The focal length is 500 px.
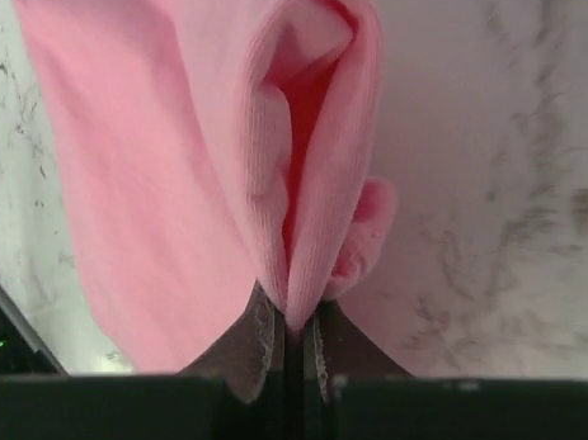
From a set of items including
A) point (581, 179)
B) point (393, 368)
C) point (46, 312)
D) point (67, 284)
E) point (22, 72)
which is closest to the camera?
point (393, 368)

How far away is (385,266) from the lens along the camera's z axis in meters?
0.19

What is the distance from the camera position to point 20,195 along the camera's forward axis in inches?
17.58

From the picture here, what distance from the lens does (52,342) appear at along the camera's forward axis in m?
0.50

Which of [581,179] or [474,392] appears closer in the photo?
[474,392]

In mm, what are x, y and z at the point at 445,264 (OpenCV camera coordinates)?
(53, 16, 174)

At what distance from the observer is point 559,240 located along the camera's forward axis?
145 millimetres

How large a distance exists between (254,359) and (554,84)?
11.1 cm

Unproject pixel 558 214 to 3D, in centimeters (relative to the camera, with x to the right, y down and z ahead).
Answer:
(7.7, -0.2, 14.3)

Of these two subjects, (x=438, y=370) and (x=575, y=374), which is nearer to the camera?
(x=575, y=374)

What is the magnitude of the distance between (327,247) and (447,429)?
7.7 cm

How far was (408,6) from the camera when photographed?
0.16 meters

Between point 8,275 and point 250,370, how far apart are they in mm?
560

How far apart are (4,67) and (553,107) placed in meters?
0.41

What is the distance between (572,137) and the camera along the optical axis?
0.443 feet

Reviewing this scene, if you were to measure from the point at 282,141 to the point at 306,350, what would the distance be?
0.163 feet

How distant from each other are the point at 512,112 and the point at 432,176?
0.03m

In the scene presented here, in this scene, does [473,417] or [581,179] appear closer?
[473,417]

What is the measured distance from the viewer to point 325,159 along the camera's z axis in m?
0.11

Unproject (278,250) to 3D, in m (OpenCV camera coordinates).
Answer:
(-0.003, 0.007, 0.112)

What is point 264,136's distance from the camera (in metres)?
0.11

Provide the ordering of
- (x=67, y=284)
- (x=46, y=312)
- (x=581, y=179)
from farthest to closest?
(x=46, y=312), (x=67, y=284), (x=581, y=179)

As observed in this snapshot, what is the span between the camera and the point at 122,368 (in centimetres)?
39.8
